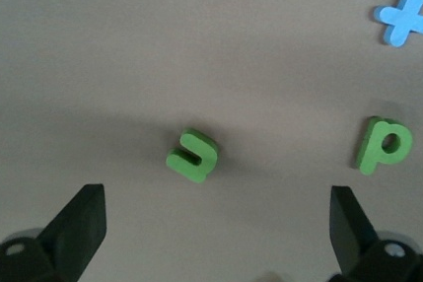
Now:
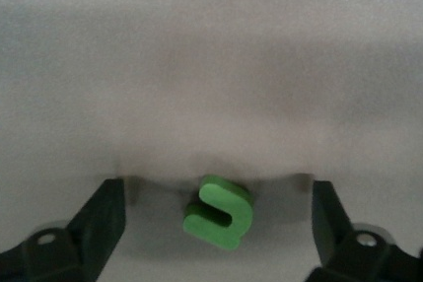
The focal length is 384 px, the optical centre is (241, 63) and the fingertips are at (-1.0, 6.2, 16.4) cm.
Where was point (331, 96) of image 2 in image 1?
[283, 81]
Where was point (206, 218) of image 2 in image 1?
[183, 158]
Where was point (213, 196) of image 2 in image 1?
[190, 143]
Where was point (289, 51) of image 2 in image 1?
[256, 45]
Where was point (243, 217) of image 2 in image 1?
[210, 160]
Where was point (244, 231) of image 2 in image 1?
[209, 170]
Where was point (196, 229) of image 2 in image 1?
[175, 165]
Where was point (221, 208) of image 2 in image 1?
[195, 152]
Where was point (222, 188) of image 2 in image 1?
[197, 138]
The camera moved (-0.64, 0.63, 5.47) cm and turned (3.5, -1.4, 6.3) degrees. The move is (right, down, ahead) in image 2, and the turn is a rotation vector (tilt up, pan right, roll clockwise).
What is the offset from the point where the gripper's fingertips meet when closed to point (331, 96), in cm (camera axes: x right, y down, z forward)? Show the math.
In image 1: (283, 81)
Lens distortion: small
Without the rotation = (283, 81) rotated by (-3.5, 1.4, -6.3) degrees = (296, 99)
Shift in x = 296 - 331 = -35 px
Pixels from centre = 296 - 241 = 55 px
Depth = (focal length * move right - pixels from centre * move ahead) / shift = (384 * (-0.64) - 55 * 5.47) / (-35) = (-245.76 - 300.85) / (-35) = -546.61 / (-35) = 15.6 cm
Right of the camera = (x - centre x) * depth / focal length = (331 - 241) * 15.6 / 384 = 3.7 cm
Down from the camera = (y - centre y) * depth / focal length = (96 - 63) * 15.6 / 384 = 1.3 cm
Offset = (right, down, depth) - fingertips = (3.7, 1.3, 15.6) - (-1.0, 6.2, 16.4) = (4.7, -4.9, -0.8) cm
Would the fingertips close on that exact spot? no
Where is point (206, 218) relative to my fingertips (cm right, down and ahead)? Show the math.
In image 1: (183, 158)
Lens distortion: small
Without the rotation = (183, 158) rotated by (-3.5, 1.4, -6.3) degrees = (204, 188)
Shift in y = 188 - 218 = -30 px
Pixels from centre = 188 - 63 = 125 px
Depth = (focal length * move down - pixels from centre * move ahead) / shift = (384 * 0.63 - 125 * 5.47) / (-30) = (241.92 - 683.75) / (-30) = -441.83 / (-30) = 14.7 cm
Right of the camera = (x - centre x) * depth / focal length = (206 - 241) * 14.7 / 384 = -1.3 cm
Down from the camera = (y - centre y) * depth / focal length = (218 - 63) * 14.7 / 384 = 5.9 cm
Offset = (right, down, depth) - fingertips = (-1.3, 5.9, 14.7) - (-1.0, 6.2, 16.4) = (-0.3, -0.3, -1.7) cm
Would the fingertips close on that exact spot? yes
